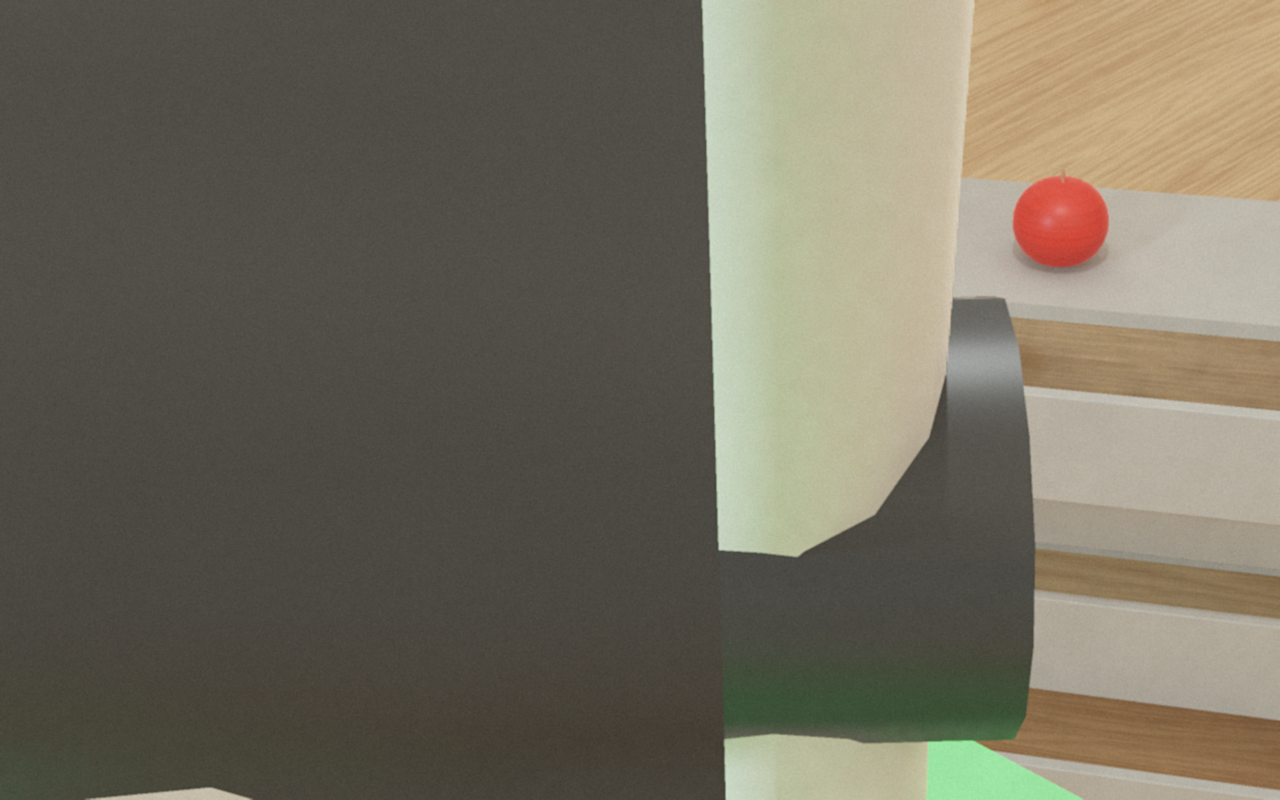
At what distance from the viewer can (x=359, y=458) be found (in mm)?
139

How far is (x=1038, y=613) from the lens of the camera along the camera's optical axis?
174.5 cm

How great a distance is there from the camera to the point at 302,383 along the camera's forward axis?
0.459 feet

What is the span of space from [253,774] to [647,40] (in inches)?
2.14

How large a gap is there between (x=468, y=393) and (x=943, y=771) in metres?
0.524

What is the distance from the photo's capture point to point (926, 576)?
0.373 metres

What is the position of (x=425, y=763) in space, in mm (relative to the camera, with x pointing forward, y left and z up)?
(148, 14, -24)

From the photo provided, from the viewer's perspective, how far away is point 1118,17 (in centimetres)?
360.1

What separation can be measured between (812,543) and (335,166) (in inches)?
9.35

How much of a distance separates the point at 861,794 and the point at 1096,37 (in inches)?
128.16

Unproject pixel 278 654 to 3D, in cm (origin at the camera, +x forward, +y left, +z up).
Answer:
(14.3, 2.3, -1.6)

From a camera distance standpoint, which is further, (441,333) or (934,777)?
(934,777)

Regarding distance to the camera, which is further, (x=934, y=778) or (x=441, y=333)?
(x=934, y=778)

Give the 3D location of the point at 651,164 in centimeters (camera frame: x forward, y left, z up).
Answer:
(14.1, -0.1, 1.5)

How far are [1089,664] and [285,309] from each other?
167.1 centimetres

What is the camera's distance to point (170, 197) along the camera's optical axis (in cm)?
14.2

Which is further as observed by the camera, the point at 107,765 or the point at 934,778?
the point at 934,778

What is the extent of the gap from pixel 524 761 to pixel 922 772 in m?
0.293

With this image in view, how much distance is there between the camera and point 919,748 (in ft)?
1.393

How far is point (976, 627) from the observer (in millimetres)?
375

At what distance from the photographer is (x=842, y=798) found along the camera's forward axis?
40.9cm
